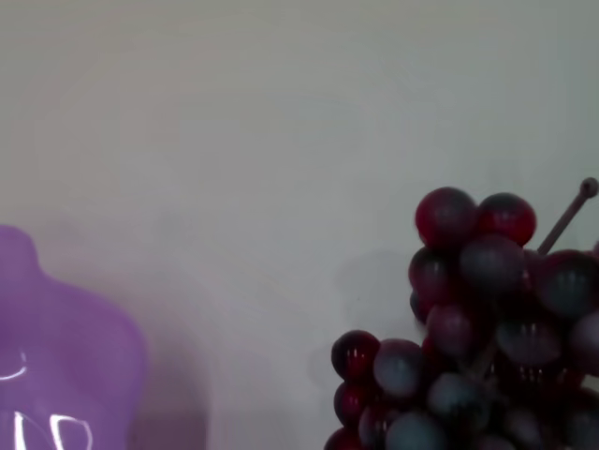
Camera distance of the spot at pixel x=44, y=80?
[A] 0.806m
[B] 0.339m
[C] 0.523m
[B]
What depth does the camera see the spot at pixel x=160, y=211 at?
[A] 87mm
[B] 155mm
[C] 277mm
[C]
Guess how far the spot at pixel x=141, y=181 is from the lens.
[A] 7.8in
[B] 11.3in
[B]
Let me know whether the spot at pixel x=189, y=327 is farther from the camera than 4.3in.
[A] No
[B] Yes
[B]
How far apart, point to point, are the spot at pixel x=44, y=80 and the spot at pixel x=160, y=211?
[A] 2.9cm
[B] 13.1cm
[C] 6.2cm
[B]
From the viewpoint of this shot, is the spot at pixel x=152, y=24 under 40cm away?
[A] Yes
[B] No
[A]
